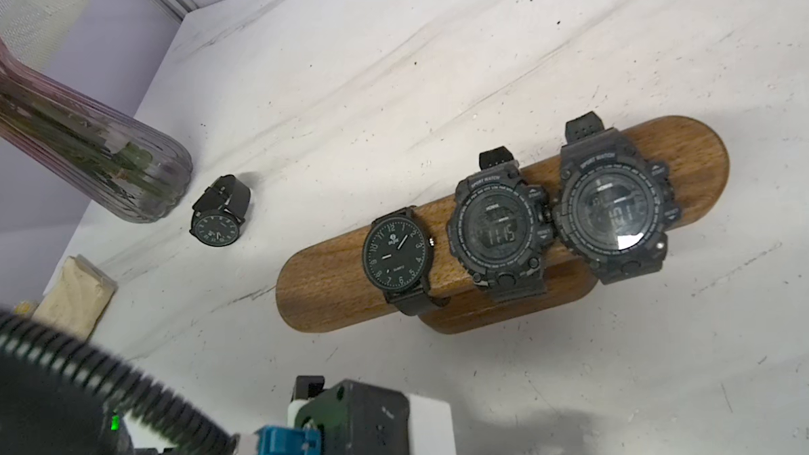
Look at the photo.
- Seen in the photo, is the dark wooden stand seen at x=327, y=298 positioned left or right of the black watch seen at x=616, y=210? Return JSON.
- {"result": "left"}
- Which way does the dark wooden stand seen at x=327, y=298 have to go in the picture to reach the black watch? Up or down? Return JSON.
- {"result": "up"}
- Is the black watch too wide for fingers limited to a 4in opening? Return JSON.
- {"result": false}
